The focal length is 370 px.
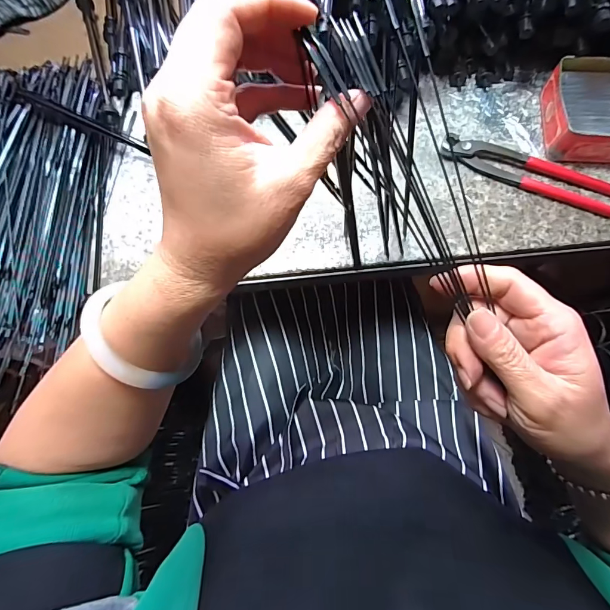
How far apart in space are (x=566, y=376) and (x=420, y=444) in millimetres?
274

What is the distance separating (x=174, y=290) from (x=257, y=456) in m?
0.34

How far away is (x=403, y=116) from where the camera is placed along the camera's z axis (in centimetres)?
41.1

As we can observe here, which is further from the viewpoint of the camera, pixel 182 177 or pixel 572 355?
pixel 572 355

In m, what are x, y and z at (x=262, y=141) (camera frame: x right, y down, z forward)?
(-0.017, -0.071, 0.158)

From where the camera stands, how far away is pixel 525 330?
18.7 cm

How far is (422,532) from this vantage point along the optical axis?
28.2 centimetres

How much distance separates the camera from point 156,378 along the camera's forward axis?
0.23 metres

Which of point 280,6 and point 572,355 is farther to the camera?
point 572,355

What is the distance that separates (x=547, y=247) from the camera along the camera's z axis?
35.9 cm

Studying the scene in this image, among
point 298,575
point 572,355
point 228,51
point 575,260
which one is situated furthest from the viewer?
point 575,260

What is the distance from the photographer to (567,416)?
0.17 metres

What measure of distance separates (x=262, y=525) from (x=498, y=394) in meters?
0.20

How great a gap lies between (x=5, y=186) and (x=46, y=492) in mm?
328

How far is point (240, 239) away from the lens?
0.16 m

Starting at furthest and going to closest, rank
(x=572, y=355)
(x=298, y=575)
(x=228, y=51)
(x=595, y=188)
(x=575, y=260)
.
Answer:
(x=575, y=260) → (x=595, y=188) → (x=298, y=575) → (x=572, y=355) → (x=228, y=51)

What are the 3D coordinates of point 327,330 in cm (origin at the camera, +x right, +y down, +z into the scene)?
(3.9, 3.7, 57.4)

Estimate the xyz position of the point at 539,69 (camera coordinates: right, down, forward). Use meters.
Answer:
(0.283, -0.285, 0.395)

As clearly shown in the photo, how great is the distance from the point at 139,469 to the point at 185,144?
0.23m

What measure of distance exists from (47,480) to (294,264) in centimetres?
24.7

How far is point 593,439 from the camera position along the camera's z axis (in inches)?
6.96

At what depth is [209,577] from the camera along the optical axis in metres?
0.26

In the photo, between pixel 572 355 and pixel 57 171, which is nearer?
pixel 572 355
